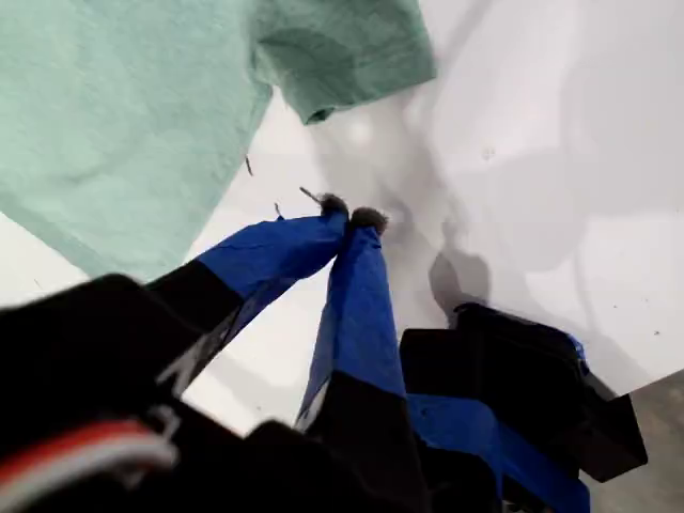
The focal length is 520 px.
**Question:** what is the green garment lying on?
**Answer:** it's lying on a white surface that looks like a tabletop.

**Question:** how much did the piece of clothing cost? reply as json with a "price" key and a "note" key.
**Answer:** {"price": null, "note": "can't tell the price from a photo"}

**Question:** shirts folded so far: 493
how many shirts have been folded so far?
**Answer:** 493 shirts

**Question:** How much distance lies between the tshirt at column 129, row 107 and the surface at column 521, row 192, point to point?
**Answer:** 21.2 cm

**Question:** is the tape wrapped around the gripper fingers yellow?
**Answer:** no, the tape on the gripper fingers is blue.

